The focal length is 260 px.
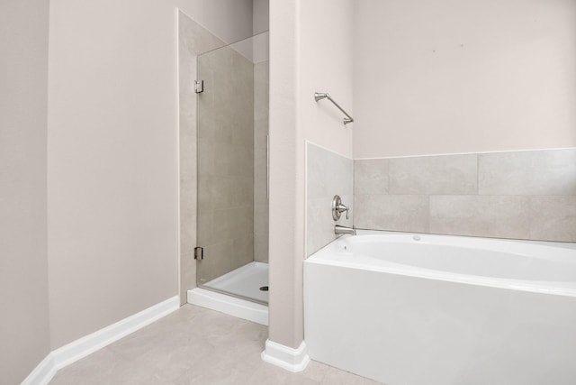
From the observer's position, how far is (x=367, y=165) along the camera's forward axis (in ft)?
6.77

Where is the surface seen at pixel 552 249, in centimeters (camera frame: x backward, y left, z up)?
(-142, -144, -31)

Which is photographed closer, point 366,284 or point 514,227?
point 366,284

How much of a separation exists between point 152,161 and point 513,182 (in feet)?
7.54

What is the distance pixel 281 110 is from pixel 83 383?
57.6 inches

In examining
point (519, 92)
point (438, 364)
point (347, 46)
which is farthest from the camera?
point (347, 46)

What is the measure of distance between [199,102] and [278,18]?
98 centimetres

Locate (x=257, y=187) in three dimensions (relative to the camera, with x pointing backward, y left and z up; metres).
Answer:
(-2.29, 0.27, 0.04)

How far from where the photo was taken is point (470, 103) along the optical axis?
1.75 m

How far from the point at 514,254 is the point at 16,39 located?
8.31 feet

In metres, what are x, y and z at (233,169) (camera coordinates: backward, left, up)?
(-2.18, 0.46, 0.19)

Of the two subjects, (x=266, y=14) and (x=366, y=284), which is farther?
(x=266, y=14)

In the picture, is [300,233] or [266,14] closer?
[300,233]

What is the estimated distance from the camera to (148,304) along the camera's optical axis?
161 cm

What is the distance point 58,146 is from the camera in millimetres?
1187

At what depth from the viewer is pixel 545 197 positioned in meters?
1.60

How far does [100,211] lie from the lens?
1.35 meters

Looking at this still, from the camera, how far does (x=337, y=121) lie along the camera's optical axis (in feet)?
5.73

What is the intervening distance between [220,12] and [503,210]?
2.62 metres

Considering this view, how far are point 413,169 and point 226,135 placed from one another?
1.48 meters

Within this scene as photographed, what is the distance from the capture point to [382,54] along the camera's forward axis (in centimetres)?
200

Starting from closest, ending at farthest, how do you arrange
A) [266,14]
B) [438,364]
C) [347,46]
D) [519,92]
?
[438,364] → [519,92] → [347,46] → [266,14]

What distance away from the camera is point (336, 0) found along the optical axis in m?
1.71
